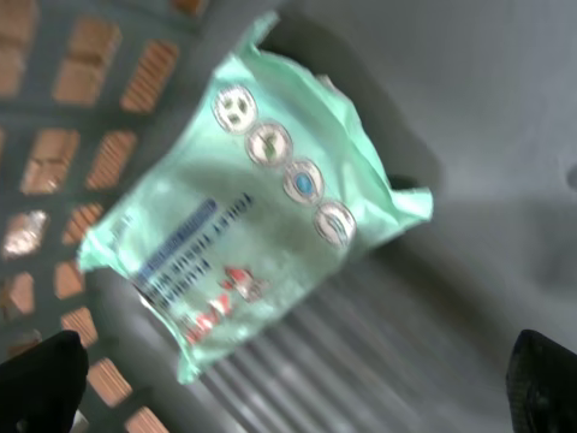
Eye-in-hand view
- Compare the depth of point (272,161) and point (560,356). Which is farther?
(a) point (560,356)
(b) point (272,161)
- b
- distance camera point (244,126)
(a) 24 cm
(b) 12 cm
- b
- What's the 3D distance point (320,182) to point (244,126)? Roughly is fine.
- 3 cm
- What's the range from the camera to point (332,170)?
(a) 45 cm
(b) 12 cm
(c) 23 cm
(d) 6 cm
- b
